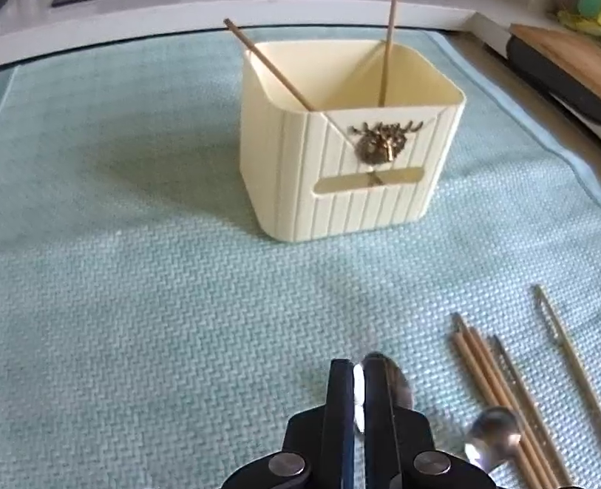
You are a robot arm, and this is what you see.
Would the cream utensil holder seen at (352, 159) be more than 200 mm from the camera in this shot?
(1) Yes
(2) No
(1) Yes
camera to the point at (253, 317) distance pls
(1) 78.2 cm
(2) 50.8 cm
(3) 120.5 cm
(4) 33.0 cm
(4) 33.0 cm
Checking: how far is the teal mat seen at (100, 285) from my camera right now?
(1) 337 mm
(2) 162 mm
(1) 337 mm
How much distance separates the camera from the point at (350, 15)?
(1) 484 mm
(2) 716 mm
(2) 716 mm
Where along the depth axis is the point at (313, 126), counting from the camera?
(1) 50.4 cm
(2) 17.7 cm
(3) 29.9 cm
(3) 29.9 cm
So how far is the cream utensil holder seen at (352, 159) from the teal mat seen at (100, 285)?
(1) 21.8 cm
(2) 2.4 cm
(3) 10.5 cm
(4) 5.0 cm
(1) 21.8 cm
